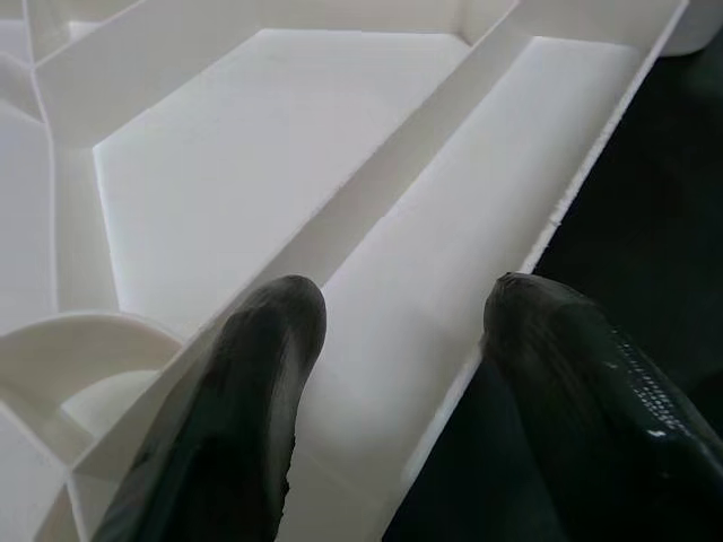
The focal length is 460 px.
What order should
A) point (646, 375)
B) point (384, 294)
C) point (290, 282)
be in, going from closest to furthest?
point (646, 375) < point (290, 282) < point (384, 294)

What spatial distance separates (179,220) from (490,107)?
0.428ft

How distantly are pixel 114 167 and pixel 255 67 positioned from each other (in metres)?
0.087

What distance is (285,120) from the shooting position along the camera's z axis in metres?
0.206

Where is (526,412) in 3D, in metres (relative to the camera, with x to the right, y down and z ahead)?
(0.029, 0.025, 0.081)

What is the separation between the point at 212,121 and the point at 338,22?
8.4 centimetres

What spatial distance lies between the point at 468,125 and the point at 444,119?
0.010m

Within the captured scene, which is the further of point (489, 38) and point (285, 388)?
point (489, 38)

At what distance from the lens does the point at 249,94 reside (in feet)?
0.727

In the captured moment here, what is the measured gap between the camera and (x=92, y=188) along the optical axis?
190 millimetres

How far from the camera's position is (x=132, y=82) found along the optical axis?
21.3 cm

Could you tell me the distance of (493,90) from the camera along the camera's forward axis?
0.190 metres

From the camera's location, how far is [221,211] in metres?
0.175

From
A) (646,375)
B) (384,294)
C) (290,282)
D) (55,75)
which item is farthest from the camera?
(55,75)

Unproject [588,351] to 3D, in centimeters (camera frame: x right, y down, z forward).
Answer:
(3.2, 1.2, 6.5)

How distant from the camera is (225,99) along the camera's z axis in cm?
22.1

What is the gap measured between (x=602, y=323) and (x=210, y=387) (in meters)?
0.058

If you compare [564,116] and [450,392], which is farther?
[564,116]

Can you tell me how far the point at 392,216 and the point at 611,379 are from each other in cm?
10.4

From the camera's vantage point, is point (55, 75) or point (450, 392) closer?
point (450, 392)

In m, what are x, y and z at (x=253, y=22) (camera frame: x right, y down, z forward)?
(-0.061, -0.134, 0.246)

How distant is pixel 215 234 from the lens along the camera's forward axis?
16.6 centimetres

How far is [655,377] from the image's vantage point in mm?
60
